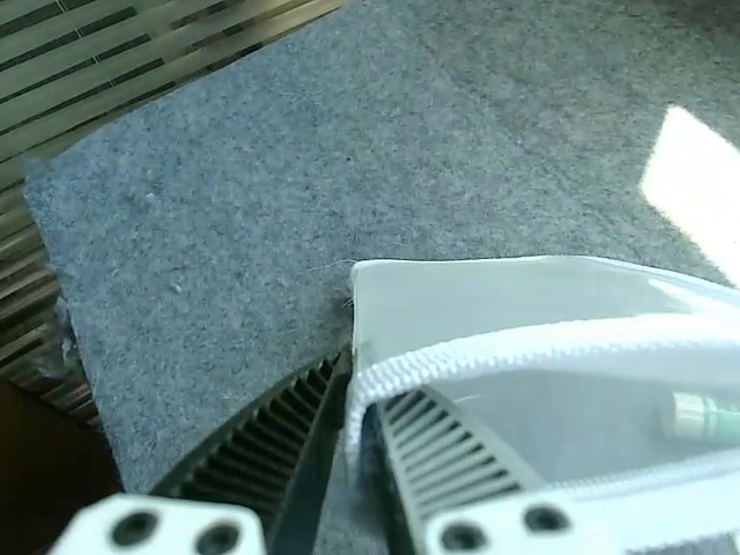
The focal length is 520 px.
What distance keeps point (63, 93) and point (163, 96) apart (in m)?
0.073

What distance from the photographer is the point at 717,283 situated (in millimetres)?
279

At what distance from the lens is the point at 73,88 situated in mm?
392

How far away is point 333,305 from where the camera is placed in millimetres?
291

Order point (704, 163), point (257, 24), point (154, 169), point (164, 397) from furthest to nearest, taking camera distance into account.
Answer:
1. point (257, 24)
2. point (154, 169)
3. point (704, 163)
4. point (164, 397)

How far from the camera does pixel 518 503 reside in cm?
7.5

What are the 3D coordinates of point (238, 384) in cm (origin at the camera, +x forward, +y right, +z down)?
(27.9, -7.0, 5.6)

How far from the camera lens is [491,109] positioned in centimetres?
35.0

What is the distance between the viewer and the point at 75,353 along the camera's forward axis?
31.0 cm

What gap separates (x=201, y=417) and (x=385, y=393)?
0.638 feet

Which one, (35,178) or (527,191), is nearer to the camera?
(527,191)

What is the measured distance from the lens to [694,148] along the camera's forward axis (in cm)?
32.3

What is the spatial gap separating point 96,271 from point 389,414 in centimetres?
28.1

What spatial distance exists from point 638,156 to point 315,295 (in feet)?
0.708

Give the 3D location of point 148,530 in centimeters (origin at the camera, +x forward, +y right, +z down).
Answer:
(7.4, -3.1, 3.5)

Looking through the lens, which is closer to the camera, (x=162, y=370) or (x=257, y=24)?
(x=162, y=370)

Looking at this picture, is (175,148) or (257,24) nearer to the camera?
(175,148)

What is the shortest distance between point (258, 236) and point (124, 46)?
0.663 ft

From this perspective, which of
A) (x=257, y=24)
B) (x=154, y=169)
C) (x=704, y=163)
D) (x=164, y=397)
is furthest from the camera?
(x=257, y=24)

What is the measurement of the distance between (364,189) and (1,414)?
1.509 feet

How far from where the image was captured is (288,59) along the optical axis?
38.6 cm

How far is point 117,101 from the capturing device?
40.6 cm

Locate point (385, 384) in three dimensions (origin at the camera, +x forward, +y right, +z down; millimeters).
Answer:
(110, 3, 22)
